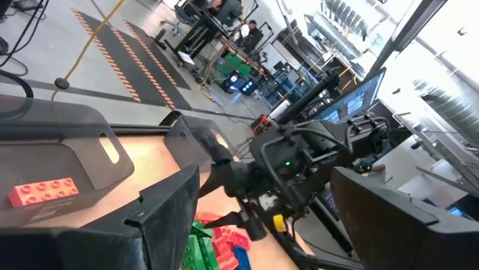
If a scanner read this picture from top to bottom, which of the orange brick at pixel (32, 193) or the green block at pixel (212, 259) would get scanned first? The orange brick.
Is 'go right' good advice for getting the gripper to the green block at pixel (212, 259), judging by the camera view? No.
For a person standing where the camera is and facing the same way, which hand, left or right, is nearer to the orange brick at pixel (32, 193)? Left.
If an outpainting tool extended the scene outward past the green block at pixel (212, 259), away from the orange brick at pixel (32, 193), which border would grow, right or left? Right.
